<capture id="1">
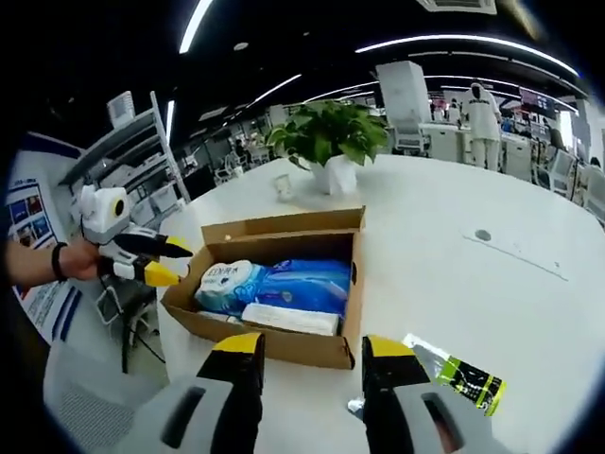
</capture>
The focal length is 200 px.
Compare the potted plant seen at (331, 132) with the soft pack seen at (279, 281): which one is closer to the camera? The soft pack.
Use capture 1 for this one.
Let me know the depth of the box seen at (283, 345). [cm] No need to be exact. Approximately 18 cm.
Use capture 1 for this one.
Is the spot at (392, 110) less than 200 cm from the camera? No.
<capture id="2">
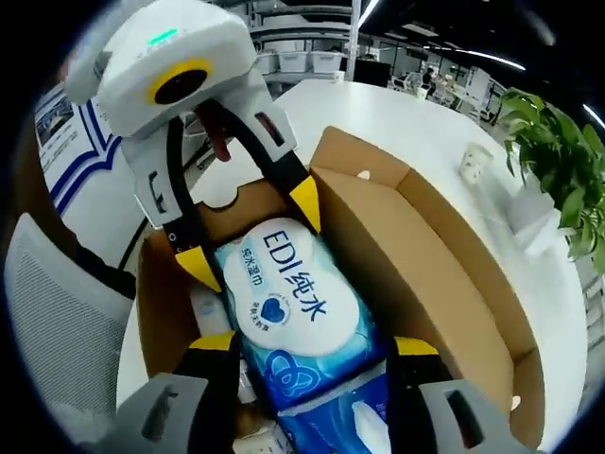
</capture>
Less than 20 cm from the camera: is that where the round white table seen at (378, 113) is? No.
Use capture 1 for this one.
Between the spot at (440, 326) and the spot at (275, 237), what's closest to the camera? The spot at (440, 326).
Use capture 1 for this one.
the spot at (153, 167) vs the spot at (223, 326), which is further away The spot at (153, 167).
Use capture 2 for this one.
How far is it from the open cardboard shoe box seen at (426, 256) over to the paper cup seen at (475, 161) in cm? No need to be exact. Approximately 34 cm.
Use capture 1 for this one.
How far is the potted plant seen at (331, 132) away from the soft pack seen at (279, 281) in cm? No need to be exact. Approximately 44 cm.
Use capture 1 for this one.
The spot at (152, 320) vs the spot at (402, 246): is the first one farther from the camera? Yes.
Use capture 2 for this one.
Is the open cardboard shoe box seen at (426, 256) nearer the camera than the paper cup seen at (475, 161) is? Yes.
